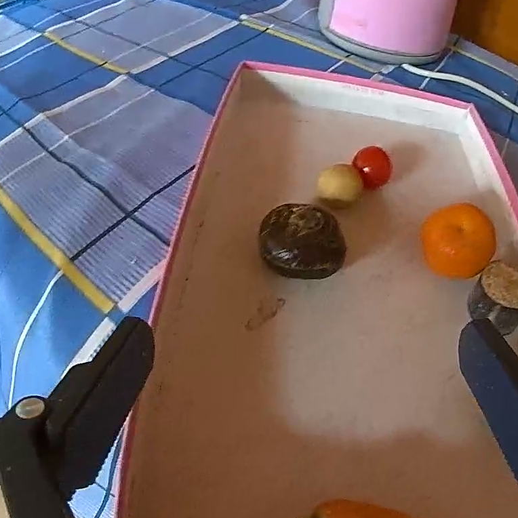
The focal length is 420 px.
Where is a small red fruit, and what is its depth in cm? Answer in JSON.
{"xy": [370, 161], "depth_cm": 25.3}
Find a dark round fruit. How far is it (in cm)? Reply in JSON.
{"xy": [302, 243], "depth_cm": 19.6}
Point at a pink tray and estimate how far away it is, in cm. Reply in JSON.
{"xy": [287, 396], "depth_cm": 16.5}
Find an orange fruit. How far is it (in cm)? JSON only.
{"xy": [457, 234], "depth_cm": 20.4}
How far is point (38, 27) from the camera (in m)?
0.396
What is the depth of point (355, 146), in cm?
29.5
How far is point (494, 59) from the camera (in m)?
0.476
